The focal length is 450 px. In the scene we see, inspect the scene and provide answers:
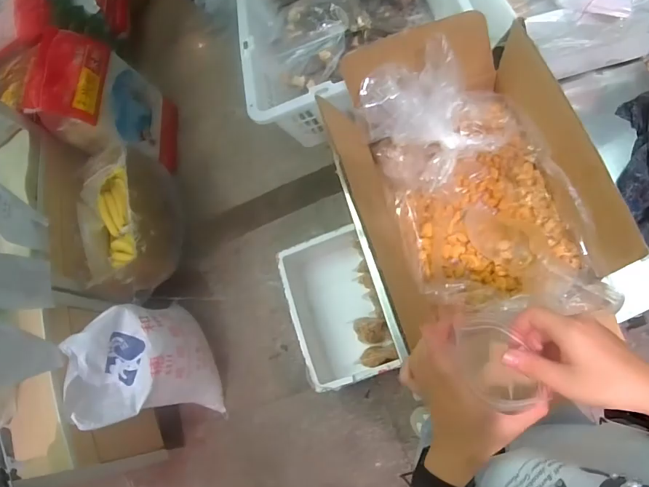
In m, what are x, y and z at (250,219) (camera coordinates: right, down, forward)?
(-0.271, -0.087, 1.626)

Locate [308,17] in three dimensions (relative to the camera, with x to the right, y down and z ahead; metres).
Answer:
(-0.044, -0.372, 0.683)

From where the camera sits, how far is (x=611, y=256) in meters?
0.426

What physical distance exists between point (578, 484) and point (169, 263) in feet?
4.397

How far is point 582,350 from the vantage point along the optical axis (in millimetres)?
279

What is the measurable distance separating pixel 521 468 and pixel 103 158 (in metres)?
1.495

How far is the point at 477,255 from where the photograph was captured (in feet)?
2.016

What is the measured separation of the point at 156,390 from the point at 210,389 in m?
0.218

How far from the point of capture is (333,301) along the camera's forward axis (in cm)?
139.3

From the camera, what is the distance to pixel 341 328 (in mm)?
1354

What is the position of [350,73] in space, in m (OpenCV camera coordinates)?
(0.025, -0.213, 0.538)

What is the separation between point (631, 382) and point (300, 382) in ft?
4.230

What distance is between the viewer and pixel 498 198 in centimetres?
62.7

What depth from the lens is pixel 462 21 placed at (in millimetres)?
483

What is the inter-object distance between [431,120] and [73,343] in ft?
3.806

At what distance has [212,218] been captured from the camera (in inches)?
64.86

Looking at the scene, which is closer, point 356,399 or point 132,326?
point 132,326

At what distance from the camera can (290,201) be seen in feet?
5.489

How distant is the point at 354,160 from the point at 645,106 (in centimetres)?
49.9
